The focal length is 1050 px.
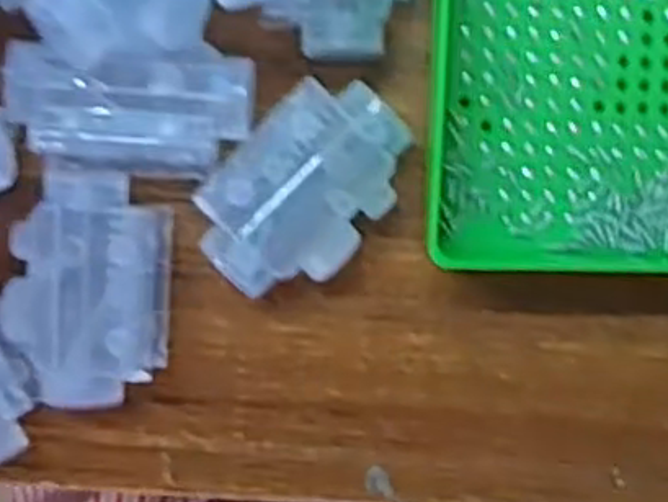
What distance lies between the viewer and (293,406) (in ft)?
1.129

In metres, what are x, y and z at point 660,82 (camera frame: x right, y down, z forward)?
(0.102, -0.053, 0.325)

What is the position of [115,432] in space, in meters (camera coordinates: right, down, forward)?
(-0.071, 0.059, 0.344)

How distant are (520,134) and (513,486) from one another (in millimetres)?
117

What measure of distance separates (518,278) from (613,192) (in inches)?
1.64

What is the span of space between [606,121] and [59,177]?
0.552 ft

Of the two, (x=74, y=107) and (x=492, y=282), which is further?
(x=492, y=282)

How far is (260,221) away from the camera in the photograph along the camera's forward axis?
31.5cm

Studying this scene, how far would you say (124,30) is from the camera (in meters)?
0.295

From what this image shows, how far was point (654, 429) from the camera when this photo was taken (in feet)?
1.140

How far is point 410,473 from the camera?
1.138ft

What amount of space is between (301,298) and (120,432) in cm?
7.4

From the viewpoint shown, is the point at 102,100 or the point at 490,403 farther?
the point at 490,403

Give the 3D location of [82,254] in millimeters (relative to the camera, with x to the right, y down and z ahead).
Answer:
(-73, 1, 312)

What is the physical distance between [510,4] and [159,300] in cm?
14.2

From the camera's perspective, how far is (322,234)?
1.050ft

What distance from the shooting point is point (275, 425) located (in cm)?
34.5

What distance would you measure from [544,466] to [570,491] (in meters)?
0.012

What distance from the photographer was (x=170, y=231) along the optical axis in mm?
332

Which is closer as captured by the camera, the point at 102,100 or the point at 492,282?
the point at 102,100

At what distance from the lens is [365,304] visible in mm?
342
